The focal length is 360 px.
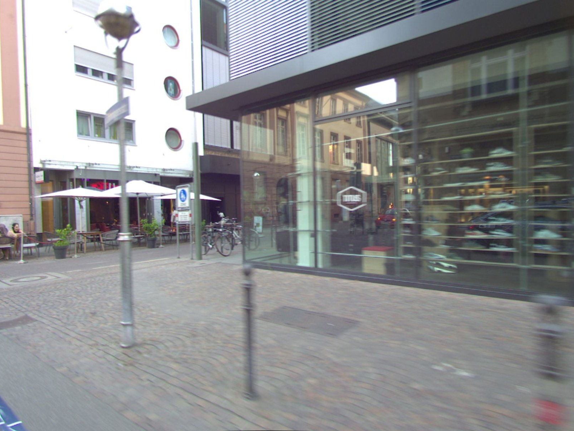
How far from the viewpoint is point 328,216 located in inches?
313

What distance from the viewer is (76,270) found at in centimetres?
911

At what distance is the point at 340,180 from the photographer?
7.60 meters

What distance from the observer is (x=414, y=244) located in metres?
7.52

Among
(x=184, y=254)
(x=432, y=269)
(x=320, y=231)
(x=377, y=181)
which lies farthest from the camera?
(x=184, y=254)

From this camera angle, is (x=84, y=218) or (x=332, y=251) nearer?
(x=332, y=251)

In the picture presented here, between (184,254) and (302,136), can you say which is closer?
(302,136)

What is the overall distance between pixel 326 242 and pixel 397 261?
1.81 metres

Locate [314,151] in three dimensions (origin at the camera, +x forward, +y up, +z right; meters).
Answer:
(7.80, 1.35, 0.59)

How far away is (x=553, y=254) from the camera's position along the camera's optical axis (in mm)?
6373

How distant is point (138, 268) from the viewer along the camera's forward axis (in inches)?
361

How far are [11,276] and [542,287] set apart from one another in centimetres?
1073

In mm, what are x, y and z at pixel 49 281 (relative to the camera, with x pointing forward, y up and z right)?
(7790, -1434, -5325)

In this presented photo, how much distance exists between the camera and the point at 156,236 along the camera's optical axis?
15.8 meters

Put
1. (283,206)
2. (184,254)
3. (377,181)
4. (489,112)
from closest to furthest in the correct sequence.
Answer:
(489,112) → (283,206) → (377,181) → (184,254)

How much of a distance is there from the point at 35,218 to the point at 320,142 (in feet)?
43.9

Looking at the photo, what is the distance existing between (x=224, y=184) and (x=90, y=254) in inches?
434

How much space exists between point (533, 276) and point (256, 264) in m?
5.25

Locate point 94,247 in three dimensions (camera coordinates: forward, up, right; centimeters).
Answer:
(1549, -139, -855)

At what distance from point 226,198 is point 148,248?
9.42 metres

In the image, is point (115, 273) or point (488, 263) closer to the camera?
point (488, 263)

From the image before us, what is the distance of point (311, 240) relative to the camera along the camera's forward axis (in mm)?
8000

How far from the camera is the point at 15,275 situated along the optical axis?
8.60 m
